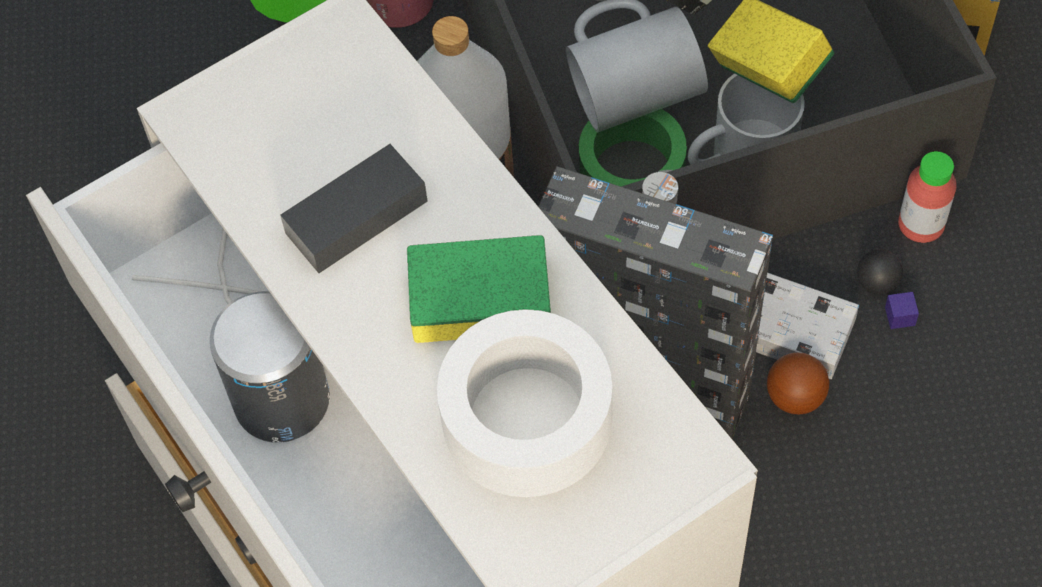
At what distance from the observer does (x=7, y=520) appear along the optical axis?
1784 millimetres

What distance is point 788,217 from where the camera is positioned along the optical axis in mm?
1869

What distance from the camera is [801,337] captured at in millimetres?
1809

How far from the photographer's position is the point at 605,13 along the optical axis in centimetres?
203.2

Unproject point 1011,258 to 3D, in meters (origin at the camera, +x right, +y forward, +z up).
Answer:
(0.472, 1.875, 0.033)

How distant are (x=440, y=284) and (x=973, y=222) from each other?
750mm

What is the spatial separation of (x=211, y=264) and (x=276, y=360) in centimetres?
19.6

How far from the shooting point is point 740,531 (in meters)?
1.363

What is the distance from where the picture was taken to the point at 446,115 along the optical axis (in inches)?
56.72

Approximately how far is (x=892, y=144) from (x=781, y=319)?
19.2 centimetres

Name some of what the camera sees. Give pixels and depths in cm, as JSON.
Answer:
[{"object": "sponge", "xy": [771, 49], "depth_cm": 182.6}, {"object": "bottle", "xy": [928, 198], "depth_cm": 182.3}]

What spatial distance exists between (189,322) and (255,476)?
145mm

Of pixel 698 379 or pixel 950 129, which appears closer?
pixel 698 379

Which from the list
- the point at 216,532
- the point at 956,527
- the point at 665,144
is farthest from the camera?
the point at 665,144

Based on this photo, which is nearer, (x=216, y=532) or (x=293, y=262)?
(x=293, y=262)

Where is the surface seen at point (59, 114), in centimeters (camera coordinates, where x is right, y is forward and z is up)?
(-47.3, 200.0, 18.3)

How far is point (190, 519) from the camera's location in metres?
1.705

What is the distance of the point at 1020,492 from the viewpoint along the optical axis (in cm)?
175.8
